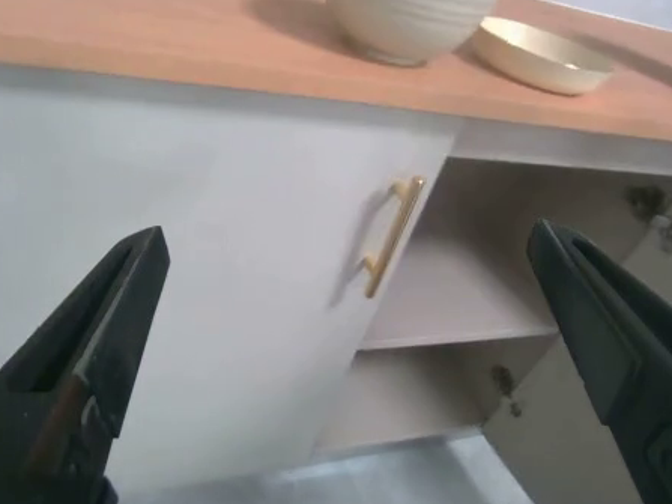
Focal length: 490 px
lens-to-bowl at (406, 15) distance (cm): 31.7
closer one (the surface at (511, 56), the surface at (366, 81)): surface at (366, 81)
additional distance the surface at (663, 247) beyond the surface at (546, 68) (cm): 18.4
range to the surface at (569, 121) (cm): 39.8
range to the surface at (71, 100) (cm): 27.7
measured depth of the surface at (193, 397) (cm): 54.9
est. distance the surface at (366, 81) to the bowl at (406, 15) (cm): 4.8
